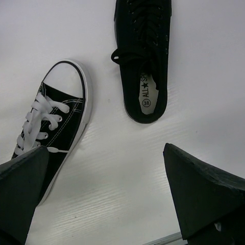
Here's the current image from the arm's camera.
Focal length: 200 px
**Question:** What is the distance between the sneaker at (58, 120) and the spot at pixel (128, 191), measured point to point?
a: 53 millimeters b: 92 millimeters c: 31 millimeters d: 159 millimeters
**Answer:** d: 159 millimeters

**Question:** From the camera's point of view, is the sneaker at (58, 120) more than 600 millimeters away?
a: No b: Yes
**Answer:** a: No

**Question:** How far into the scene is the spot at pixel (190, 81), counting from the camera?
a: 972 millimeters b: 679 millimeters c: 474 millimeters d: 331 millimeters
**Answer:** d: 331 millimeters

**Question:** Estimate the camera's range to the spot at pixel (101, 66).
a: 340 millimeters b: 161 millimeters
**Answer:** a: 340 millimeters

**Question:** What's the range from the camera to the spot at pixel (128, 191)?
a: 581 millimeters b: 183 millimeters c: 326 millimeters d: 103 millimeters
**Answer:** c: 326 millimeters

